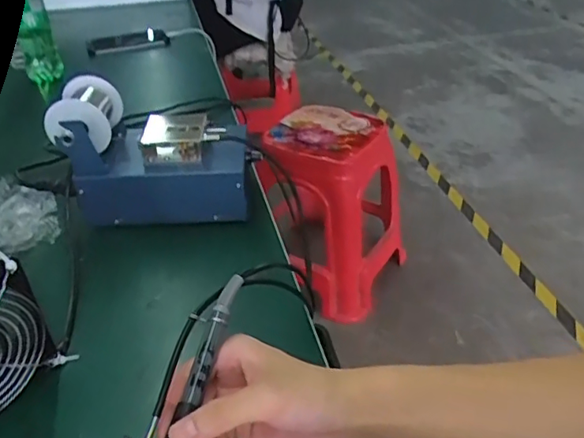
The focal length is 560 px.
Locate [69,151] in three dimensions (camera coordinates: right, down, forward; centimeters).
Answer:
(-22.7, -6.9, 57.4)

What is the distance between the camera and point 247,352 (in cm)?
38.2

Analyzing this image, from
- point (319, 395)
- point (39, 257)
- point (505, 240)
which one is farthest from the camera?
point (505, 240)

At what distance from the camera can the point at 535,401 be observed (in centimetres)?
36.5

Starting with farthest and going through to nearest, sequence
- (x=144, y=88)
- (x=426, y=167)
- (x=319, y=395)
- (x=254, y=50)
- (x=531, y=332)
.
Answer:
1. (x=426, y=167)
2. (x=254, y=50)
3. (x=531, y=332)
4. (x=144, y=88)
5. (x=319, y=395)

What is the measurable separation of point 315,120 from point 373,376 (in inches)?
45.21

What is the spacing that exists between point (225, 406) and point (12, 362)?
192mm

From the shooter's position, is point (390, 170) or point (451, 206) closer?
point (390, 170)

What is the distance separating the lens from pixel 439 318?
1.496 meters

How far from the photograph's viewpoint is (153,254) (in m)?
0.623

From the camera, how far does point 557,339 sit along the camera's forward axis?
4.613 feet

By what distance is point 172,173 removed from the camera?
0.580m

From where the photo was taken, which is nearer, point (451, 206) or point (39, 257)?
point (39, 257)

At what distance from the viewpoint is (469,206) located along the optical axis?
2006mm

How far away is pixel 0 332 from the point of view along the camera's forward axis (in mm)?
412

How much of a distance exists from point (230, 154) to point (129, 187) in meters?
0.113

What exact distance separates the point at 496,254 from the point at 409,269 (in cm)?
31.7

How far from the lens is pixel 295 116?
150.9 cm

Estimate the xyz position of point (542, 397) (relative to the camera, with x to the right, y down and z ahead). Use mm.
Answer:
(163, 116, 365)

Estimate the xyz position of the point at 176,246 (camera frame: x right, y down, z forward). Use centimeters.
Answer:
(-13.0, 3.1, 63.0)

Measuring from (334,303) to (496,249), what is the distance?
596mm

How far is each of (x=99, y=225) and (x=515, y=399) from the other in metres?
0.444

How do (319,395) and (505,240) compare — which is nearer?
(319,395)
